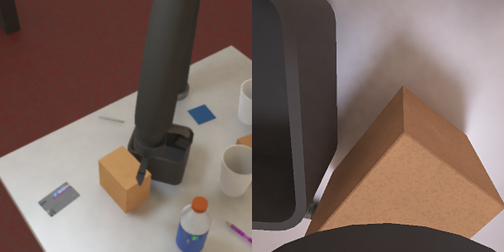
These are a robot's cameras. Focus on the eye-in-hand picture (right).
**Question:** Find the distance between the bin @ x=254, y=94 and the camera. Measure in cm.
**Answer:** 23.6

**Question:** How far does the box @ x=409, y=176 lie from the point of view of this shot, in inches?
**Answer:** 5.6

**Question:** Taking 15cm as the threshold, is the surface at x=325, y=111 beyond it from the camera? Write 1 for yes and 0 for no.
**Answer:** 1

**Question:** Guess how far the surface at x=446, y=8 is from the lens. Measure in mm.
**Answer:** 204

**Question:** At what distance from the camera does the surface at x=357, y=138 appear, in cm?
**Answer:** 24.6

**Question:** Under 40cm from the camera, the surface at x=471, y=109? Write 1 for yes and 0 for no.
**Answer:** 1

